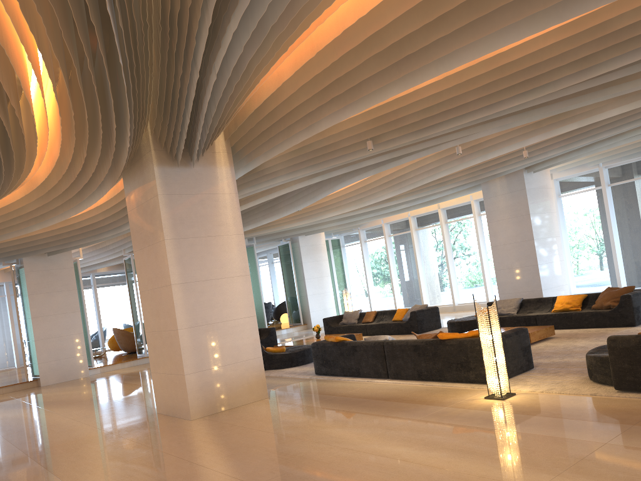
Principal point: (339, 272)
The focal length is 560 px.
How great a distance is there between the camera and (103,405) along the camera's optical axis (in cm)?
1008

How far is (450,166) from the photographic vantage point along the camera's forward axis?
11.6 metres

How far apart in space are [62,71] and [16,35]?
0.92 metres

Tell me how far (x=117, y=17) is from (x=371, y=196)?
9.19 metres

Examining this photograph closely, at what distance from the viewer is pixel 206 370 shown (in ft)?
25.6

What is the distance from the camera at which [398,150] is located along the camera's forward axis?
9306 millimetres

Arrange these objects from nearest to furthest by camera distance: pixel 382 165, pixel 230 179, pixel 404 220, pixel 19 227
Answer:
1. pixel 230 179
2. pixel 382 165
3. pixel 19 227
4. pixel 404 220

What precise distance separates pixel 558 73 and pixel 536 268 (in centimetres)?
750

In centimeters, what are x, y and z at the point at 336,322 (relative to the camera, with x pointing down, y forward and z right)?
(147, 1643, -10)

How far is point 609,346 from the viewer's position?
5.67 meters

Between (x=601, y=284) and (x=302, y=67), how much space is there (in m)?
11.8

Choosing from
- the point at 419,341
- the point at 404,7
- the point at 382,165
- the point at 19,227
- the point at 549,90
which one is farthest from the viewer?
the point at 19,227

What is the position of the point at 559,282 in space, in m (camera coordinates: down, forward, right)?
(0.24, 14.01, 5.56)

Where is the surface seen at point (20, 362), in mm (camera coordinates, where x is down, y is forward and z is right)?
(3483, 21404, -12315)

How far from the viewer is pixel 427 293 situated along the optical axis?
65.0 ft

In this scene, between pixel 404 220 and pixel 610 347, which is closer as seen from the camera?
pixel 610 347

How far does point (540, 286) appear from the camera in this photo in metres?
13.5

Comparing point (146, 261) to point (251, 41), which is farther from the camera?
point (146, 261)

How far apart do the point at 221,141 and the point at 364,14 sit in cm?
389

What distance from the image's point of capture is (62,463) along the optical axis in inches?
248

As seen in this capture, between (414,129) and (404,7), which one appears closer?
(404,7)

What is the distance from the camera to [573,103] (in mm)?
7718

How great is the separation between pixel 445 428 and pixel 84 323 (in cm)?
1380
